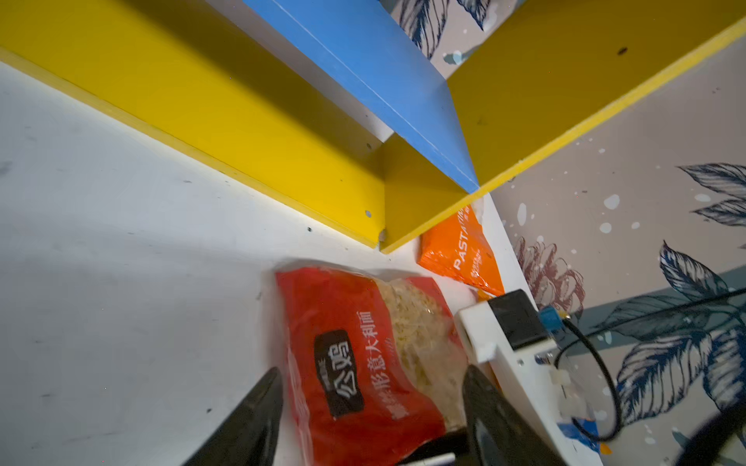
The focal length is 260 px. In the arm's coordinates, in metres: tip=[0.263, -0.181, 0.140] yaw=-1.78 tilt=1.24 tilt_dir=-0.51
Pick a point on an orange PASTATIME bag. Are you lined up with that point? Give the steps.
Orange PASTATIME bag: pixel (454, 246)
Where the gripper would land if it went straight down: (237, 411)
Error right in the image ≈ 0.254 m
Error up in the image ≈ 0.210 m
Image right, in the arm's axes = (cos(yaw), sin(yaw)) = (cos(-1.78), sin(-1.78)) = (-0.208, -0.978)
Image up, in the arm's axes = (-sin(yaw), cos(yaw)) = (0.978, -0.208)
Move = error right * image right + error up * image up = 0.254 * (-0.208, -0.978) + 0.210 * (0.978, -0.208) = (0.153, -0.292) m
Goal = tip + move = (0.263, -0.181) + (0.153, -0.292) = (0.416, -0.473) m
Distance to move = sqrt(0.153^2 + (-0.292)^2) = 0.330 m
Lined up (within 0.02 m)? 0.330 >= 0.02, so no
